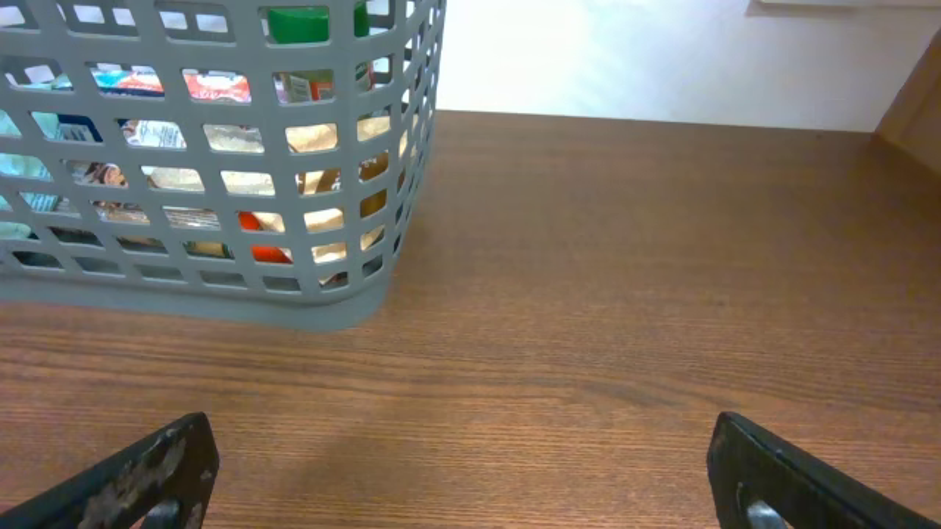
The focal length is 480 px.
Which way must you shift to be aligned with the basket at (106, 232): left or right?
Left, as far as I can tell.

How much more forward travel do the fingers need to be level with the basket at (106, 232)?
The basket at (106, 232): 16.1 cm.

